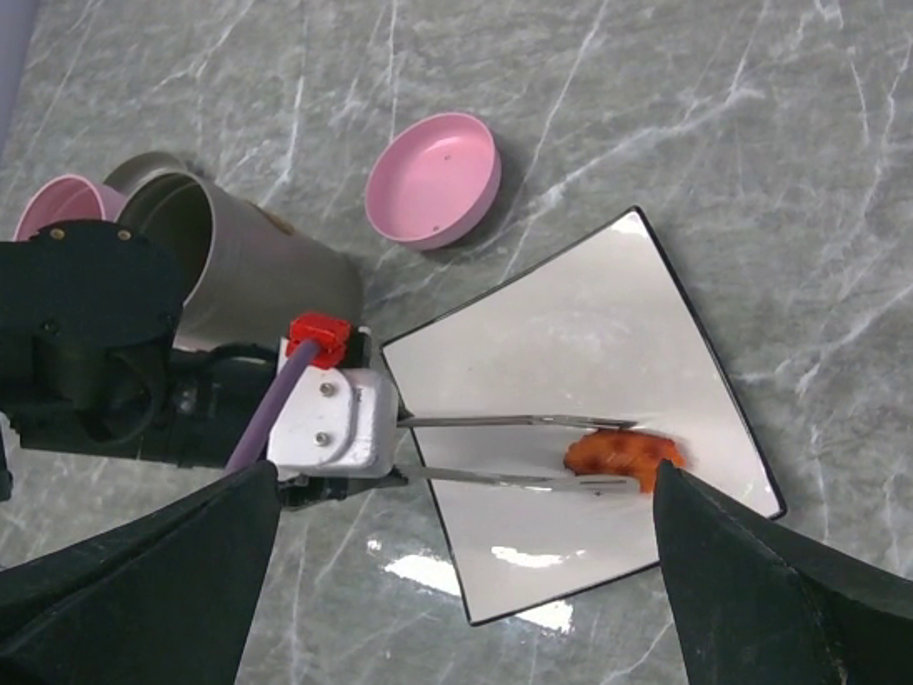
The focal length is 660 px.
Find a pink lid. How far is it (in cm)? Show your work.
Pixel: (434, 182)
Endpoints: (383, 234), (487, 129)
Span in pixels = sqrt((487 - 383)**2 + (234 - 129)**2) = 148 px
Physical span ~ 11.1 cm
Distance = focal length * physical span / span in pixels = 660 * 11.1 / 148 = 49.5 cm
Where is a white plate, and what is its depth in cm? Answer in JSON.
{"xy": [593, 334], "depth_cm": 44.0}
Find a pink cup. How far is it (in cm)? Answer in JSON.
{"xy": [64, 199], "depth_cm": 49.1}
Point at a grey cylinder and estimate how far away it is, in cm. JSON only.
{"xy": [257, 274], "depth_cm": 43.5}
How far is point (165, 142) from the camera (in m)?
0.67
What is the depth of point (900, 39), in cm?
39.7
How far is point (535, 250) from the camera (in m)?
0.48
